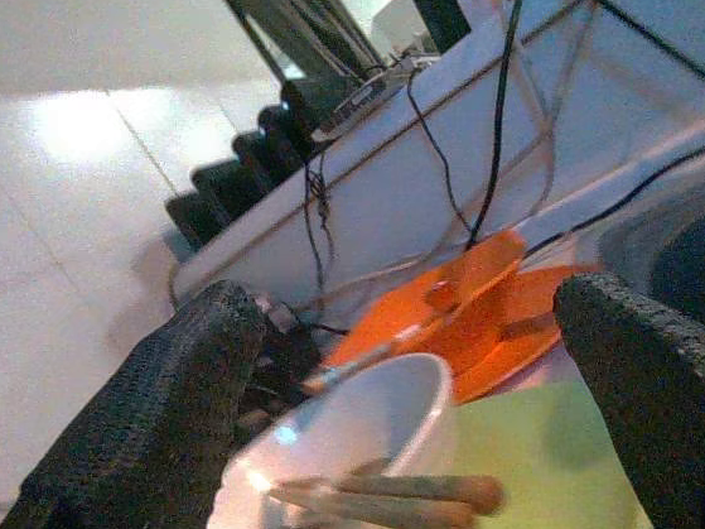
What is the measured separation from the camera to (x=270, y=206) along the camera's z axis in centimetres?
68.2

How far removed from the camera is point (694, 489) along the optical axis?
0.205 ft

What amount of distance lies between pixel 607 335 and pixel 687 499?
27mm

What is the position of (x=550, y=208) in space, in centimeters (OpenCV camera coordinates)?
(21.3, -6.0, 54.2)

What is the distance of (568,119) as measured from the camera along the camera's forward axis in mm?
495

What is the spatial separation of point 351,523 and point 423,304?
0.33 metres

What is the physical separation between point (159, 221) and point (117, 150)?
143 millimetres

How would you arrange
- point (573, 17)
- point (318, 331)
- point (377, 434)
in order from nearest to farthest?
point (377, 434) < point (573, 17) < point (318, 331)

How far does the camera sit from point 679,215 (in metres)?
0.41

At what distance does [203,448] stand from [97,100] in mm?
996

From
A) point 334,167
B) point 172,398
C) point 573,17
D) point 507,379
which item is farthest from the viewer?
point 334,167

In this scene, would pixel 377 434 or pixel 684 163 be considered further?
pixel 684 163

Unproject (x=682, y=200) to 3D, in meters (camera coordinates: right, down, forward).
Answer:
(0.284, -0.055, 0.426)

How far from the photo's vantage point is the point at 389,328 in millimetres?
470

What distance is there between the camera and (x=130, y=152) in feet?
3.02

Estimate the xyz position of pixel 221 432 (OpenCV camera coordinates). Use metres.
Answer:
(-0.022, 0.028, 0.085)

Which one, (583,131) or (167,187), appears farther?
(167,187)

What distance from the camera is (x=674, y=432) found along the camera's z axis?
2.61 inches

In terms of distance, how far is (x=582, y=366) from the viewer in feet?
0.31

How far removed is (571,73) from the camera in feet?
1.55

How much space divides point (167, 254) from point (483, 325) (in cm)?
65.2

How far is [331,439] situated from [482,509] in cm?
17.7
